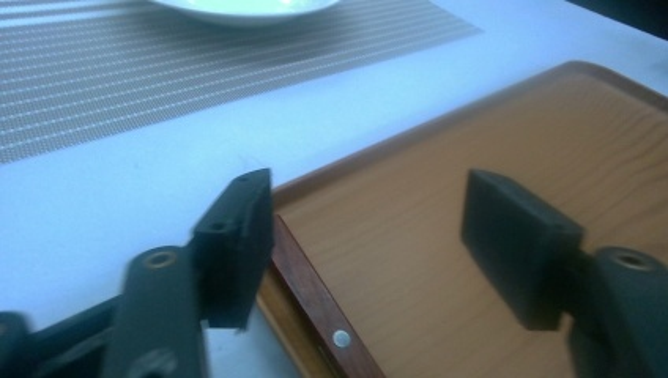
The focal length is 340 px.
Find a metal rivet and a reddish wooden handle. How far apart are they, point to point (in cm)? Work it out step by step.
Metal rivet: at (341, 337), depth ~ 12.9 cm
Reddish wooden handle: at (315, 303), depth ~ 13.8 cm
Difference in the image plane ~ 1.4 cm
Depth difference = 13.8 - 12.9 = 0.9 cm
Straight-line distance = sqrt(difference in the image plane**2 + depth difference**2) = sqrt(1.4**2 + 0.9**2) = 1.7 cm
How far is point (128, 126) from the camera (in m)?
0.199
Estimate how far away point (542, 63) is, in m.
0.342
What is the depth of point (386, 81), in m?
0.275
